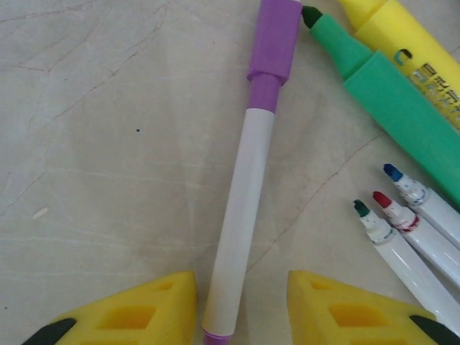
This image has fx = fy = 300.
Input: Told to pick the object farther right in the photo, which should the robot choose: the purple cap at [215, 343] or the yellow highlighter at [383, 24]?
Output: the yellow highlighter
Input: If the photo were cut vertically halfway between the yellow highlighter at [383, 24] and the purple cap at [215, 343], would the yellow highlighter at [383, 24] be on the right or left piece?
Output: right
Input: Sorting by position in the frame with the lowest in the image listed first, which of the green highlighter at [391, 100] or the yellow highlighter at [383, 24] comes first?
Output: the green highlighter
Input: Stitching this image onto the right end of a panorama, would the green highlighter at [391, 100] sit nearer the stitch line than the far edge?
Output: no
